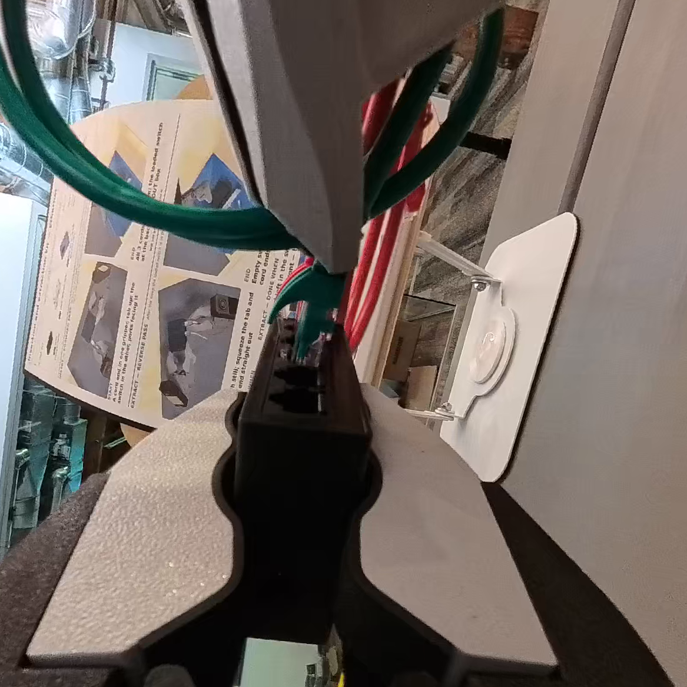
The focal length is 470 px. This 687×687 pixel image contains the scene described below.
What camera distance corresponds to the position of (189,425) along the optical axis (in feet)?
0.34

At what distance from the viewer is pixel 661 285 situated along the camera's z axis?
0.962ft

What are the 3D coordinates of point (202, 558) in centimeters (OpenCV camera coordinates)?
(-2.3, 3.4, 6.9)

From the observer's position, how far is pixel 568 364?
35.4cm

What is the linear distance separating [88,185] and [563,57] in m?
0.54

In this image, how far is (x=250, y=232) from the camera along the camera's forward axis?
0.10m

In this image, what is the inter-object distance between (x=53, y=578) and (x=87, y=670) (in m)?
0.02

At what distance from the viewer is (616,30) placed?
437mm

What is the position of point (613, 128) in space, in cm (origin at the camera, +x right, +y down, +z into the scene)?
(19.0, -14.8, 39.6)

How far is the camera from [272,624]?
90 mm

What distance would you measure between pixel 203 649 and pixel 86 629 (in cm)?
1.7

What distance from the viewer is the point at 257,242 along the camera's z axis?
107mm

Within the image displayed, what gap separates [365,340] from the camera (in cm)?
36.2

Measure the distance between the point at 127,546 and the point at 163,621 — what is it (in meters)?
0.02

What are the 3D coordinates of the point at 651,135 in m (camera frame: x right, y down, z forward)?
(0.190, -0.125, 0.348)

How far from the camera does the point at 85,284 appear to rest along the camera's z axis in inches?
18.60
